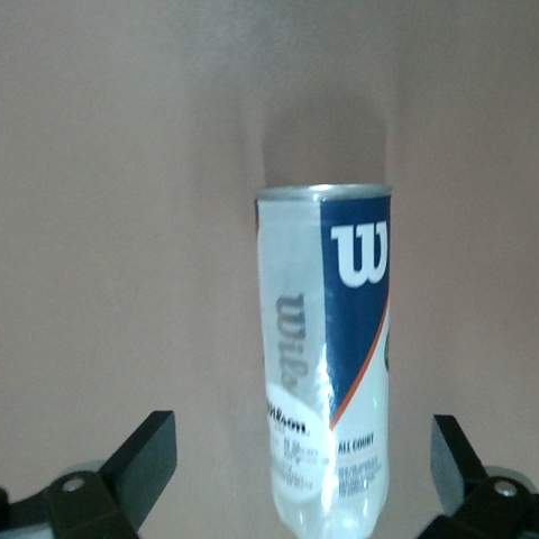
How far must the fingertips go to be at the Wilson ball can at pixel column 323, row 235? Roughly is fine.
approximately 9 cm

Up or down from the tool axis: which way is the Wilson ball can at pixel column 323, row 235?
up

